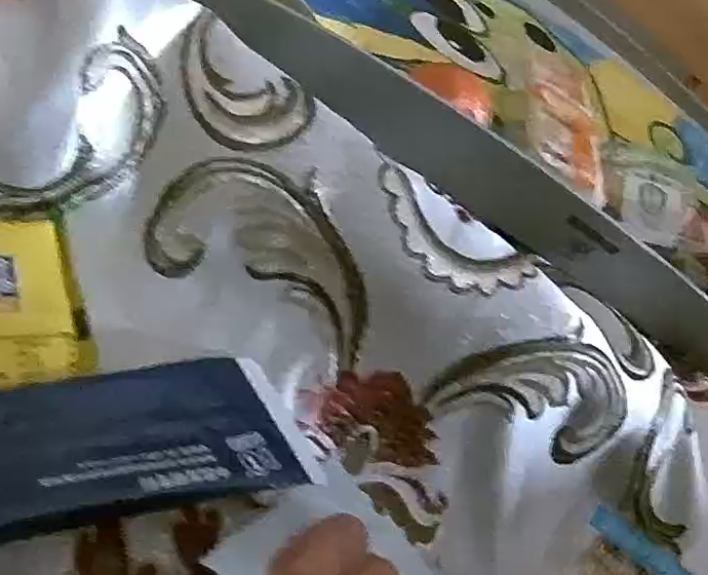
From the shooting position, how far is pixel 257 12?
0.238m

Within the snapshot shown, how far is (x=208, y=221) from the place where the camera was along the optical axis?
0.209 m

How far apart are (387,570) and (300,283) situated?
0.083 m

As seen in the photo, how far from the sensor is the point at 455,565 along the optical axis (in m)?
0.227

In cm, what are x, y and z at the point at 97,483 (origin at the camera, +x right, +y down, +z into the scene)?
(-5.5, 4.1, 15.4)

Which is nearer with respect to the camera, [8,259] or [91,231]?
[8,259]

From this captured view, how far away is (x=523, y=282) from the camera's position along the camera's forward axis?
0.215 meters

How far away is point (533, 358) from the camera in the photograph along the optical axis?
0.707ft

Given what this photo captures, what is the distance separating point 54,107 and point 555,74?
0.775 ft

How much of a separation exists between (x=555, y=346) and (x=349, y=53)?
11.3 centimetres

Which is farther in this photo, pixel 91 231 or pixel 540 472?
pixel 540 472

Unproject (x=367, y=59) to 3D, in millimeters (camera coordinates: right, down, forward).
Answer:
(5, -76, 243)

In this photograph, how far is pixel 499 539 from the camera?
23.8 centimetres

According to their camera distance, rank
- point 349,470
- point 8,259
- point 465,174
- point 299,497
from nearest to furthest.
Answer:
point 8,259
point 299,497
point 349,470
point 465,174

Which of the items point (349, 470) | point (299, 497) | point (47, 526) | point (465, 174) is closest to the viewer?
point (47, 526)

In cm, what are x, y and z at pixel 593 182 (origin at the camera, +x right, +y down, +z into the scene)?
(9.1, -4.3, 28.2)

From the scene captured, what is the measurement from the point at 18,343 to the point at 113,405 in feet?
0.092

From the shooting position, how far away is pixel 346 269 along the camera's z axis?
0.690 feet

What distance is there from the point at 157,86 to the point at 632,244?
17.5 centimetres

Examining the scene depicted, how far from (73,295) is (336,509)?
0.092m

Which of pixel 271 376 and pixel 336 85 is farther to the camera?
pixel 336 85

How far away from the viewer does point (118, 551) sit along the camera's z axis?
164 millimetres

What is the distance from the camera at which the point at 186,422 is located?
18.1cm
